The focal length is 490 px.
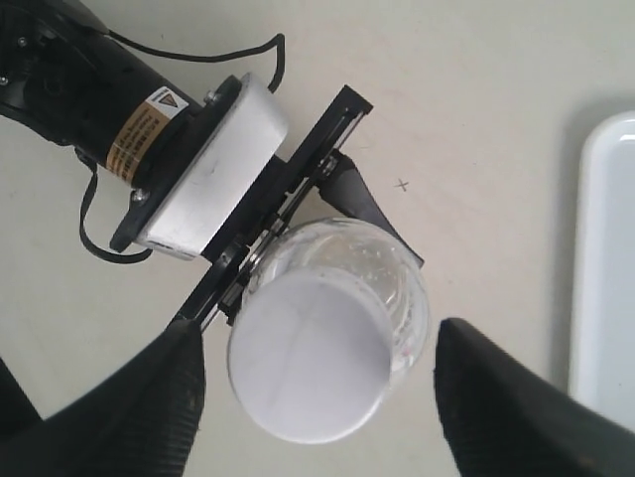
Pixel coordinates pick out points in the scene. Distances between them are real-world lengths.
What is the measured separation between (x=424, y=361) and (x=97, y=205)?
0.862 ft

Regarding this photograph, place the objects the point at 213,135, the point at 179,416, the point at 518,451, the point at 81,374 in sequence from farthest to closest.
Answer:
the point at 81,374
the point at 213,135
the point at 179,416
the point at 518,451

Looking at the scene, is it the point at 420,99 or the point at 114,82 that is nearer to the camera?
the point at 114,82

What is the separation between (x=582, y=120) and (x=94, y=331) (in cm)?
37.4

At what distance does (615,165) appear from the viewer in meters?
0.320

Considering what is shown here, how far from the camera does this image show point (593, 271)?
31.9 cm

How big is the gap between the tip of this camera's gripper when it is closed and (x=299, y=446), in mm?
256

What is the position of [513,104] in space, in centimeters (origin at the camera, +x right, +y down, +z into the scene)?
(13.3, -7.7, 33.3)

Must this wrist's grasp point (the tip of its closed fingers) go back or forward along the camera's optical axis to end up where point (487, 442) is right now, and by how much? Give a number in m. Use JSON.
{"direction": "back", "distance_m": 0.030}

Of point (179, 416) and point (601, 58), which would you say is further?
point (601, 58)

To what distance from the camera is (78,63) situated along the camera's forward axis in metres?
0.229

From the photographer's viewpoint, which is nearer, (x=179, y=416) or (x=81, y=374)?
(x=179, y=416)

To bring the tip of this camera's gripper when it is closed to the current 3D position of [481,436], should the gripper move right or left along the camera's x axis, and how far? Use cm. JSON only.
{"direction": "right", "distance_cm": 3.0}

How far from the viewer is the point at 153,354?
97 mm

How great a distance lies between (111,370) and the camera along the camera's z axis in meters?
0.364

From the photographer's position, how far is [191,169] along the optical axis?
0.573ft

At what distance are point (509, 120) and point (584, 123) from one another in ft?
0.155

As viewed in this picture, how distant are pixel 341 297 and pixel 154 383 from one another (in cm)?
4.4

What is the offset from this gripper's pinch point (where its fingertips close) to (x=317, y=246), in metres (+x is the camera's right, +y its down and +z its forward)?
(-0.001, -0.024, 0.044)

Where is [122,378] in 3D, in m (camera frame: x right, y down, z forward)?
(-0.035, 0.028, 0.088)

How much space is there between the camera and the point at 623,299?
31.7 centimetres

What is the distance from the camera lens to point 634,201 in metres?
0.318

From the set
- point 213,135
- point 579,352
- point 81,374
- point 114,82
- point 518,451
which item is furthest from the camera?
point 81,374

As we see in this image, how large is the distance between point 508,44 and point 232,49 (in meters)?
0.193

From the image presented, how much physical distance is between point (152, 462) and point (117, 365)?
0.308m

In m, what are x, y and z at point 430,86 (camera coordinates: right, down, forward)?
(0.079, -0.092, 0.341)

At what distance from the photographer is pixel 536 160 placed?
329 mm
